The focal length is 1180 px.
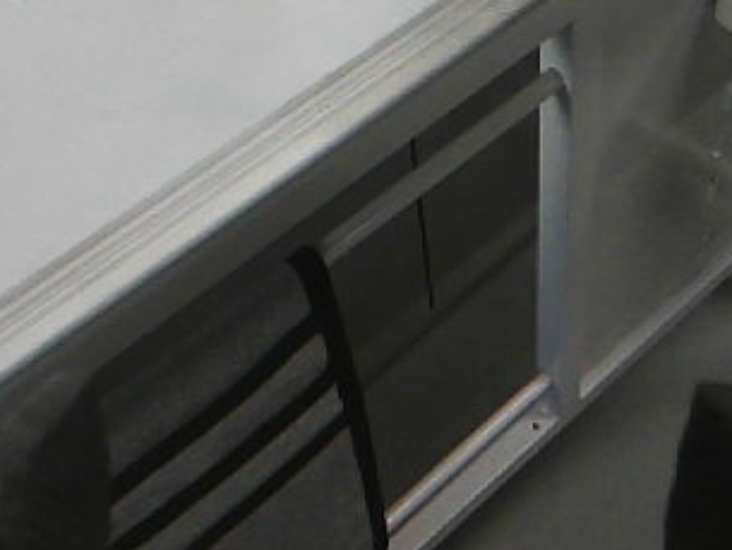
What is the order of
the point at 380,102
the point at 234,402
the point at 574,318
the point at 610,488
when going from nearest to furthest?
the point at 380,102, the point at 234,402, the point at 574,318, the point at 610,488

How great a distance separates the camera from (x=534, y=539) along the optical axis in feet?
3.679

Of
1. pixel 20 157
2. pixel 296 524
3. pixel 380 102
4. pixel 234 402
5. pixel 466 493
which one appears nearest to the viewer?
pixel 20 157

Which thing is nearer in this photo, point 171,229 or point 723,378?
point 171,229

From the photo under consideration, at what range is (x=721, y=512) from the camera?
103mm

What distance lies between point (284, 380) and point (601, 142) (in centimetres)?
19.2

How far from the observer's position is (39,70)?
1.006ft

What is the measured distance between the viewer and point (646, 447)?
1162 mm

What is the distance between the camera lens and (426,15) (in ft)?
1.174

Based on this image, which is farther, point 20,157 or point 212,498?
point 212,498

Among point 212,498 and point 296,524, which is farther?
point 296,524

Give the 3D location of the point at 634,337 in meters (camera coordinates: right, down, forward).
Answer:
(0.169, 0.039, 0.752)

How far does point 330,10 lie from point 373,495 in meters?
0.317

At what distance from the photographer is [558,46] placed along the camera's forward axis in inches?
18.76

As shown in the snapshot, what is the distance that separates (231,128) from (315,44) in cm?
3.6

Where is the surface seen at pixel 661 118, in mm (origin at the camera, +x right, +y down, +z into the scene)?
(148, -78, 584)

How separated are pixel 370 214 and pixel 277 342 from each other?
2.37 inches

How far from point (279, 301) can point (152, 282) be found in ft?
0.371

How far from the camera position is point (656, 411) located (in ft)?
3.885

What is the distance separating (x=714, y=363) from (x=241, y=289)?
87.9cm

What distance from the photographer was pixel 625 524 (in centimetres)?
111.9

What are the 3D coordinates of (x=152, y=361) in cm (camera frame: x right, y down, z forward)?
(-7.3, 2.9, 41.6)

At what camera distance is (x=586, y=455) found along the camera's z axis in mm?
1166
